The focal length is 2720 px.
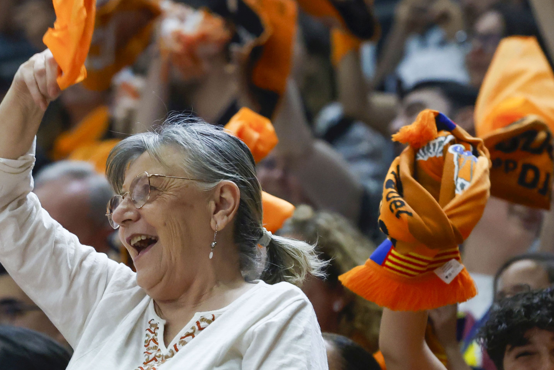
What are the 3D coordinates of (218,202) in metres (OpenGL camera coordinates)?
(-0.10, -0.03, -4.59)

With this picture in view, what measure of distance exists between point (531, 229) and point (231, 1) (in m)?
1.52

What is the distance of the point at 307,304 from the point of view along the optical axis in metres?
4.41

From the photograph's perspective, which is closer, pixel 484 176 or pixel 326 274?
pixel 484 176

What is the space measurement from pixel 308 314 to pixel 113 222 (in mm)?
429

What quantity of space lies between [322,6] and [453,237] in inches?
155

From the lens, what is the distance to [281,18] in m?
8.26

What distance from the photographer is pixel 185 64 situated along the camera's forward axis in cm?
871

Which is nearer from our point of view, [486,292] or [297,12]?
[486,292]

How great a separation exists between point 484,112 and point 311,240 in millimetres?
525

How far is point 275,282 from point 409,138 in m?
0.39

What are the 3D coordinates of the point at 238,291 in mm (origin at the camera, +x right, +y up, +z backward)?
(-65, -176, -4521)

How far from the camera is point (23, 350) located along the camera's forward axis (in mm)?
5907

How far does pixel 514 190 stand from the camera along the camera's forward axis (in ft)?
18.9

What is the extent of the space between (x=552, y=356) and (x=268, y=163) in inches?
107

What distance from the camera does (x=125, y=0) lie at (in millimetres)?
8737

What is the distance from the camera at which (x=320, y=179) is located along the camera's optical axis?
8139mm

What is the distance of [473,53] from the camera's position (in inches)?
366

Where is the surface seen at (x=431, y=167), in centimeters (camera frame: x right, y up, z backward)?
(28, 3, -498)

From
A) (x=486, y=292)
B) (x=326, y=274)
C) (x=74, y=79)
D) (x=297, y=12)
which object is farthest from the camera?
(x=297, y=12)

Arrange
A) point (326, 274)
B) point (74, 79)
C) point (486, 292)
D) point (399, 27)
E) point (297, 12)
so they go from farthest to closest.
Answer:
point (399, 27), point (297, 12), point (486, 292), point (326, 274), point (74, 79)

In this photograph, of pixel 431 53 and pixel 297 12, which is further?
pixel 431 53

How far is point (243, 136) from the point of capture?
246 inches
